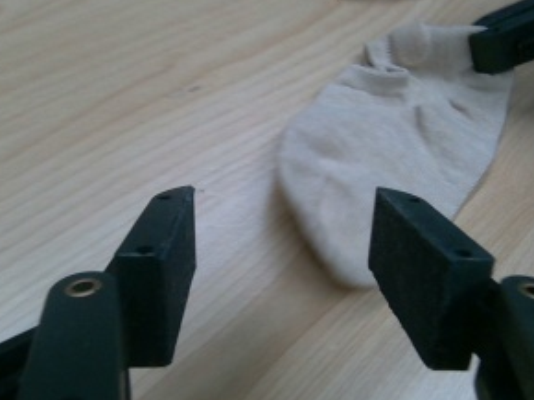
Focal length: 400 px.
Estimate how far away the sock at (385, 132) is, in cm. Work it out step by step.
Physical size ≈ 8.6 cm
Edge pixels: (335, 82), (459, 206)
Size in pixels = √((459 − 335)² + (206 − 82)²) = 175 px
Depth = focal length × physical size / size in pixels = 400 × 8.6 / 175 = 19.7 cm
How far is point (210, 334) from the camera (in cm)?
13.5
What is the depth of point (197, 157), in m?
0.176
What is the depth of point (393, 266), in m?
0.090
